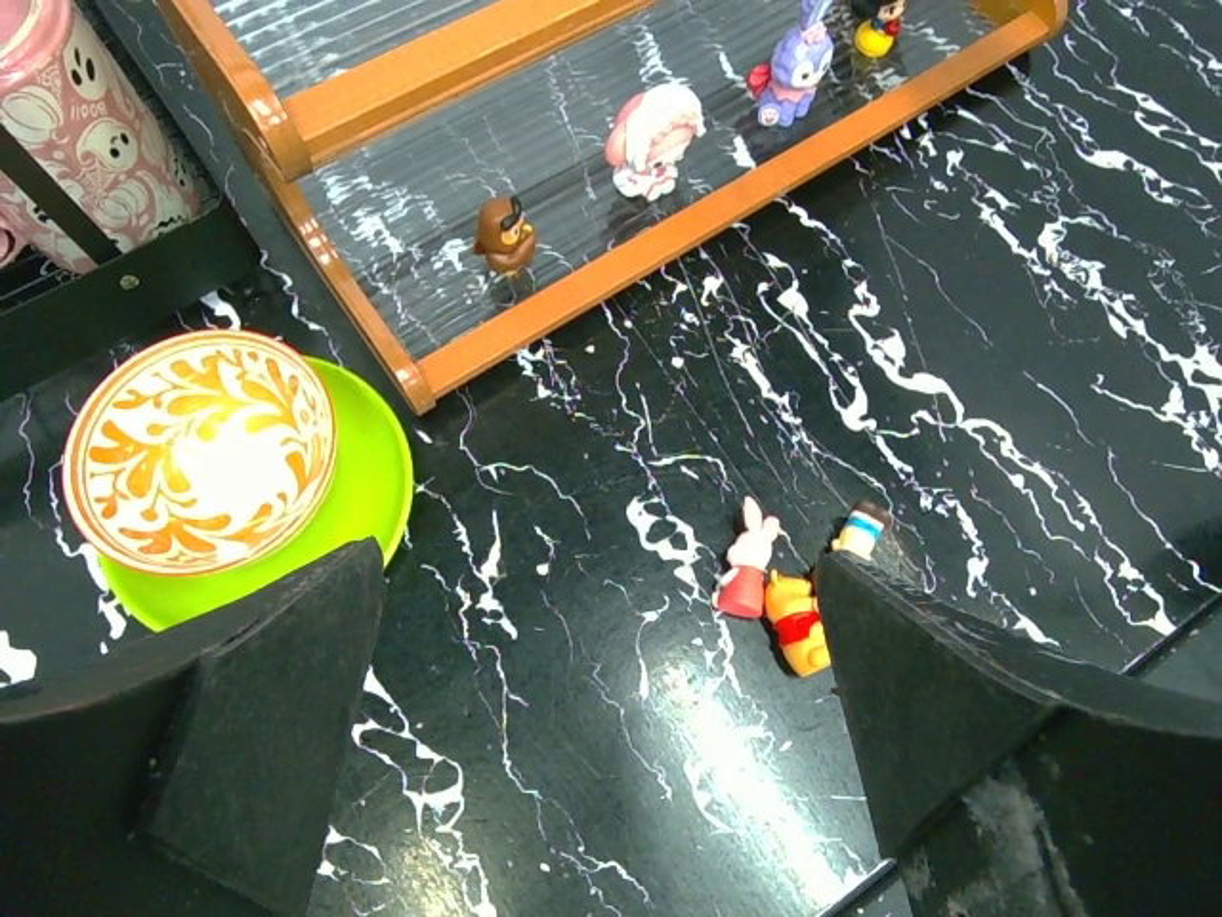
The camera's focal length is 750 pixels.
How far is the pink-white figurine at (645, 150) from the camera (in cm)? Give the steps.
Real size ≈ 6.4 cm
Endpoints: (624, 193), (680, 84)
Apparent size = sqrt((680 - 624)^2 + (193 - 84)^2) = 123 px
Depth = focal length * real size / apparent size = 750 * 6.4 / 123 = 39.0 cm
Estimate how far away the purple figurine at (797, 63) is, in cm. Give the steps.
Real size ≈ 3.2 cm
Endpoints: (774, 51), (823, 76)
Apparent size = sqrt((823 - 774)^2 + (76 - 51)^2) = 55 px
Depth = focal length * real size / apparent size = 750 * 3.2 / 55 = 43.6 cm
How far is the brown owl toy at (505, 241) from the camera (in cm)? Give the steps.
Real size ≈ 3.9 cm
Endpoints: (505, 197), (505, 274)
Apparent size = 274 - 197 = 77 px
Depth = focal length * real size / apparent size = 750 * 3.9 / 77 = 38.0 cm
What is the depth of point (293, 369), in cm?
34.2
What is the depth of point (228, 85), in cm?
25.5
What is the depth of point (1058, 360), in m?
0.42
